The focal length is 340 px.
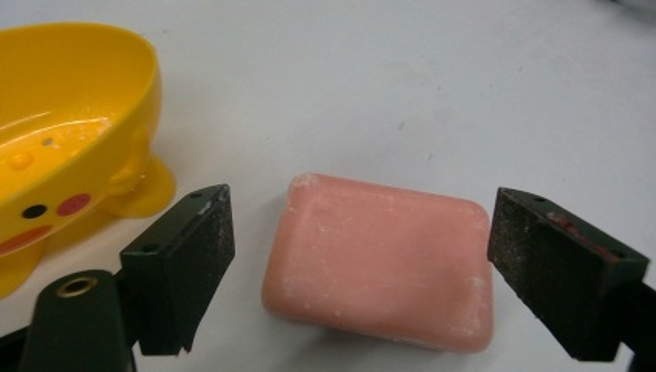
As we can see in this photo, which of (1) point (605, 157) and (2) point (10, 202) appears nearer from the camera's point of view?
(2) point (10, 202)

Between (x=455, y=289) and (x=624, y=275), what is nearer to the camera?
(x=624, y=275)

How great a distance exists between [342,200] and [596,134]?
0.152 m

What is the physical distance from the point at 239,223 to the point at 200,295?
0.075m

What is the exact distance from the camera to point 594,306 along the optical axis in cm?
6.4

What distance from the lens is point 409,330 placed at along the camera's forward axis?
10.6cm

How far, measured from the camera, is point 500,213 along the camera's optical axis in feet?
0.289

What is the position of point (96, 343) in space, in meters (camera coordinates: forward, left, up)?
(0.049, 0.034, -0.023)

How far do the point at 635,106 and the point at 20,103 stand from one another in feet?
0.982

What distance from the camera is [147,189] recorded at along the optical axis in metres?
0.142

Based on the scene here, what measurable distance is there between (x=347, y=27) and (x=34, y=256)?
0.199 m

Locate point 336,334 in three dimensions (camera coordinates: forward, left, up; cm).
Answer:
(12.8, -0.3, -5.6)

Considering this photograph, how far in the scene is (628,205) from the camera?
15.8 centimetres

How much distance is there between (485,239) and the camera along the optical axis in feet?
0.389

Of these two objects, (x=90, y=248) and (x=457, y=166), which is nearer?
(x=90, y=248)

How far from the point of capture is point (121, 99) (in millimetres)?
138

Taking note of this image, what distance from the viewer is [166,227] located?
7.1cm

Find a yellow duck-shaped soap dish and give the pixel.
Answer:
(62, 132)
